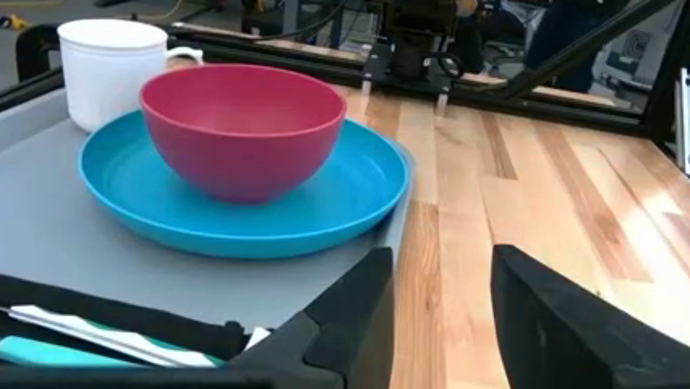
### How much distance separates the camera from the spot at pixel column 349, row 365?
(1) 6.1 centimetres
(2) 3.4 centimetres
1

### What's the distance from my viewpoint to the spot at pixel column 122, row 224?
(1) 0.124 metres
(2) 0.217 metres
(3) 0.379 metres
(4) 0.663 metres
3

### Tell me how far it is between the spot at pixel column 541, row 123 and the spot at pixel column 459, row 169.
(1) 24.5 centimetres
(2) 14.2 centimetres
1

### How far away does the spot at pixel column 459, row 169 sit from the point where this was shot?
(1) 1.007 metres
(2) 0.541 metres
2

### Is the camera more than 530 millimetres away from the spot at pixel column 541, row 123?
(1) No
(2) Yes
2

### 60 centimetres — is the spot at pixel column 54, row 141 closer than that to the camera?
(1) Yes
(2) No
1

